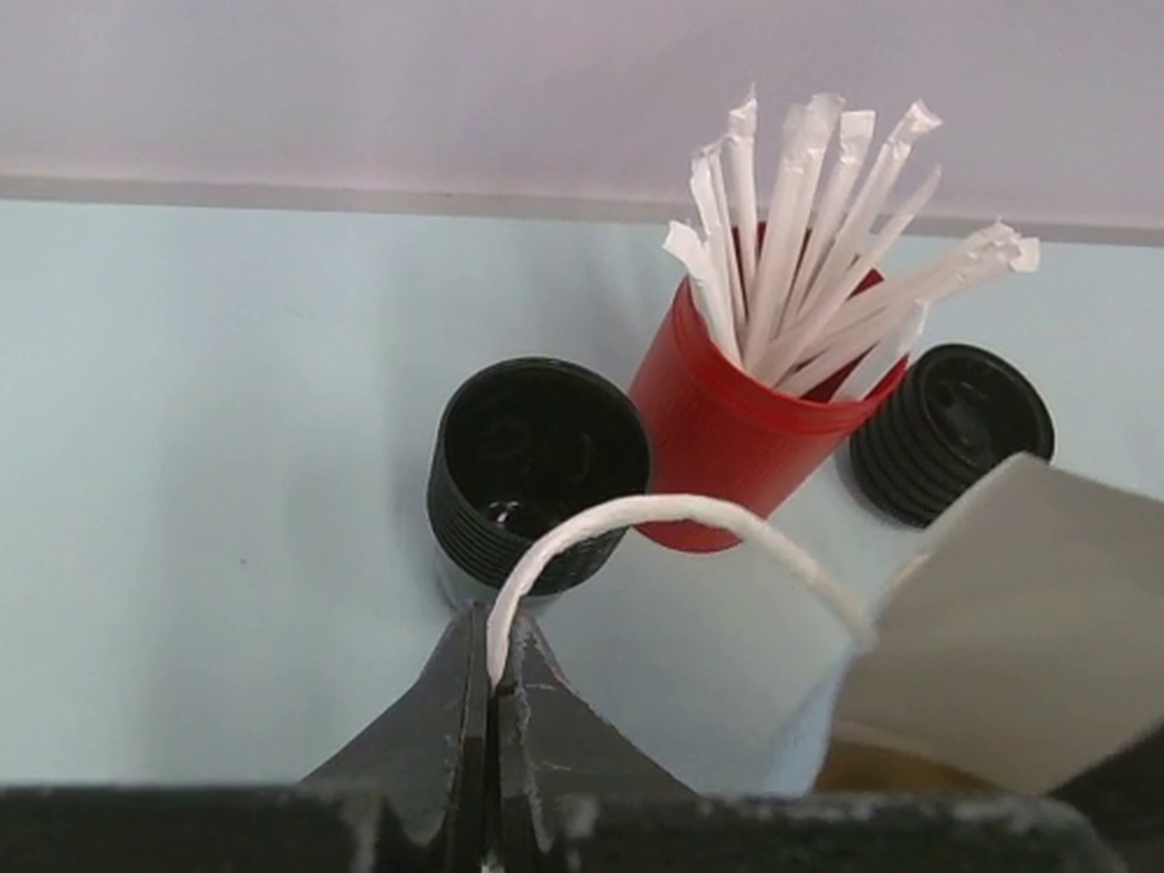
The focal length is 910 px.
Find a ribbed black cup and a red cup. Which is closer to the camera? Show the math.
Ribbed black cup: at (964, 413), depth ≈ 52.0 cm
Red cup: at (736, 441), depth ≈ 41.9 cm
Compare the depths: 41.9 < 52.0
Answer: red cup
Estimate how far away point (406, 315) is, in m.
0.55
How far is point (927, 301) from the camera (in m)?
0.40
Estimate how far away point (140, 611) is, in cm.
44.9
